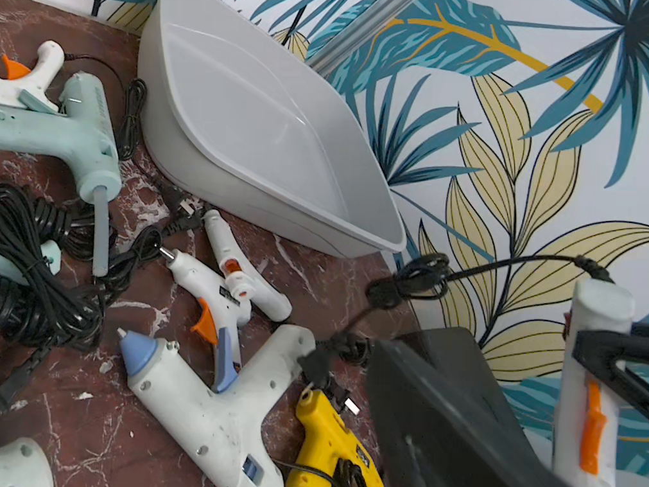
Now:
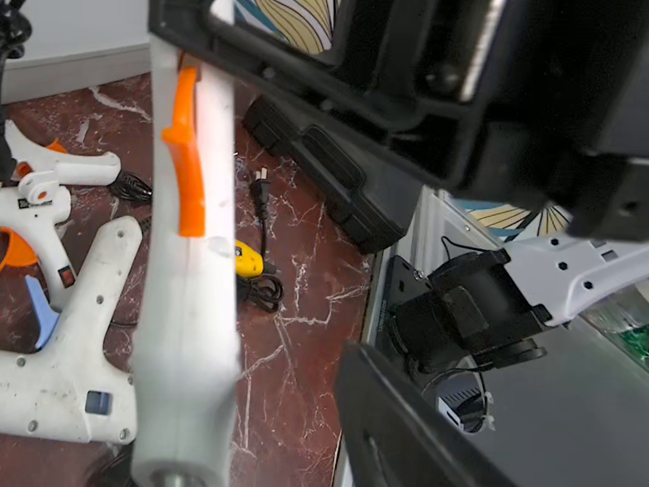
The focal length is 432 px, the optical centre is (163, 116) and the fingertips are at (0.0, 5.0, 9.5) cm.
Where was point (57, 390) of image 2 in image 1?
[230, 435]
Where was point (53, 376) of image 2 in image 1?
[229, 421]
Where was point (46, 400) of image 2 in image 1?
[221, 437]
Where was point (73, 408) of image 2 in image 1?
[235, 459]
